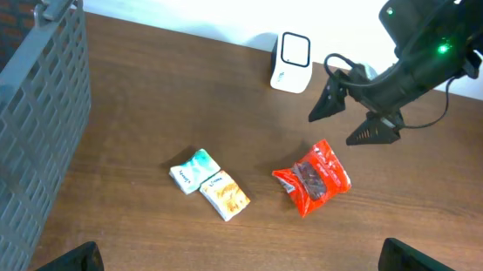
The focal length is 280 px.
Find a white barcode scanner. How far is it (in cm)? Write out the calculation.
Pixel: (291, 64)
Edge pixels: (290, 91), (292, 33)
Size in pixels = sqrt((292 - 290)**2 + (91 - 33)**2) = 58 px
Physical size ~ 13.6 cm
Distance = focal length * physical size / size in pixels = 280 * 13.6 / 58 = 65.7 cm
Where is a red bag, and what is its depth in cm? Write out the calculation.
Pixel: (316, 179)
Edge pixels: (289, 194), (339, 162)
Size in pixels = sqrt((339 - 289)**2 + (194 - 162)**2) = 59 px
Physical size ~ 11.2 cm
Distance = focal length * physical size / size in pixels = 280 * 11.2 / 59 = 53.2 cm
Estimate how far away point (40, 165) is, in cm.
33.4
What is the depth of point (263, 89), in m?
0.679
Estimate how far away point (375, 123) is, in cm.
42.4
